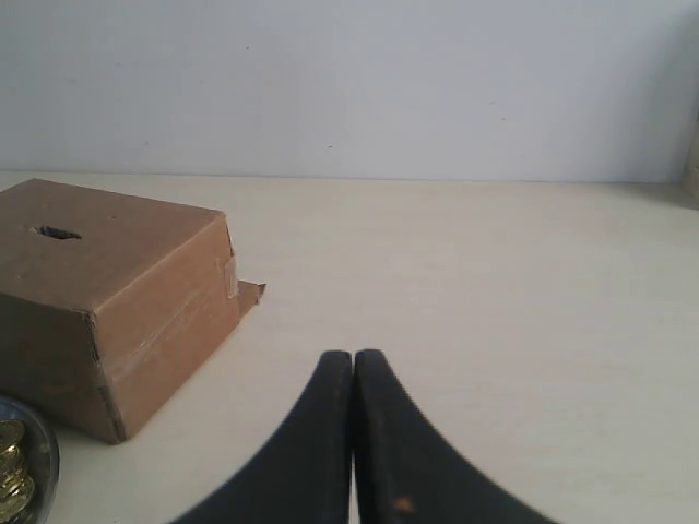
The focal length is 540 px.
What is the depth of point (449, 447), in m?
0.077
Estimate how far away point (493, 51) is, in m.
0.606
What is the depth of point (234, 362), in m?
0.406
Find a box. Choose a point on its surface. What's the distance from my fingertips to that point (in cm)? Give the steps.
Where the fingertips would meet: at (354, 391), depth ≈ 12.0 cm
Box: at (110, 296), depth ≈ 30.6 cm
Ahead = object depth - fingertip depth = 30.6 - 12.0 = 18.6 cm
Right of the fingertips ≈ -13.5 cm
Down from the fingertips ≈ -0.2 cm
Total distance = √(ahead² + right² + down²) = √(18.6² + (-13.5)² + (-0.2)²) = 23.0 cm
